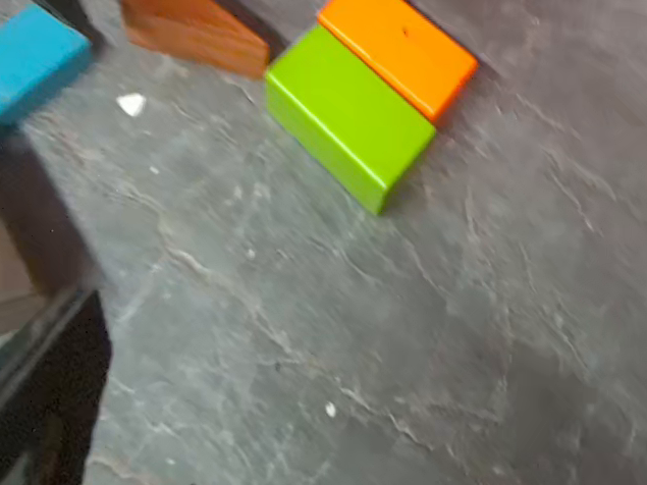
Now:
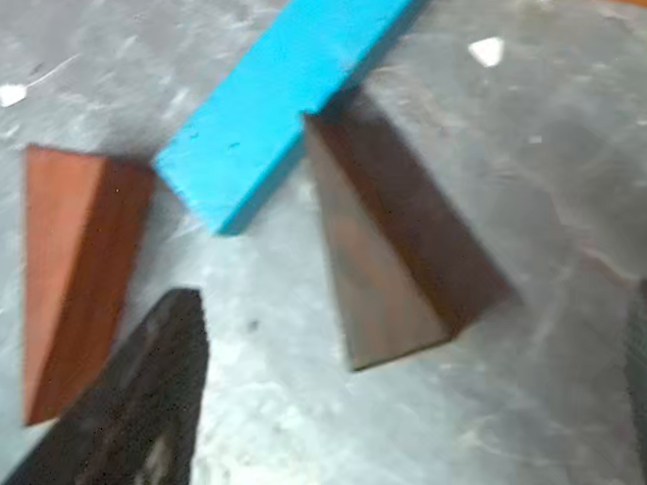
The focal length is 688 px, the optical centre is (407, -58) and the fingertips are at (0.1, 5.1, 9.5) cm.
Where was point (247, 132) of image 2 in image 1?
out of view
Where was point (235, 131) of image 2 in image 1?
out of view
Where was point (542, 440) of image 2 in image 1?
[108, 399]
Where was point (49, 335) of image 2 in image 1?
out of view
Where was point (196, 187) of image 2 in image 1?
out of view
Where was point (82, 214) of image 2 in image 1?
out of view
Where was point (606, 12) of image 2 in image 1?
[228, 81]
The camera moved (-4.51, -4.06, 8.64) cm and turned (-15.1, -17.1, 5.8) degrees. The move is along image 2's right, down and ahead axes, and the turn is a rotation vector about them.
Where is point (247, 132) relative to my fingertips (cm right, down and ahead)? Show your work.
In image 1: out of view, so can't triangulate
Estimated depth ≈ 19.7 cm
Right of the camera ≈ -4.6 cm
Down from the camera ≈ 5.1 cm
Offset = (right, down, depth) - fingertips = (-4.6, 5.1, 19.7) - (0.1, 5.1, 9.5) = (-4.7, 0.0, 10.2) cm
If I closed now, would that point be between the fingertips? no
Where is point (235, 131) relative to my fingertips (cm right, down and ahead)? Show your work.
In image 1: out of view, so can't triangulate
Estimated depth ≈ 19.8 cm
Right of the camera ≈ -4.9 cm
Down from the camera ≈ 5.1 cm
Offset = (right, down, depth) - fingertips = (-4.9, 5.1, 19.8) - (0.1, 5.1, 9.5) = (-5.0, 0.0, 10.3) cm
If I closed now, would that point be between the fingertips? no
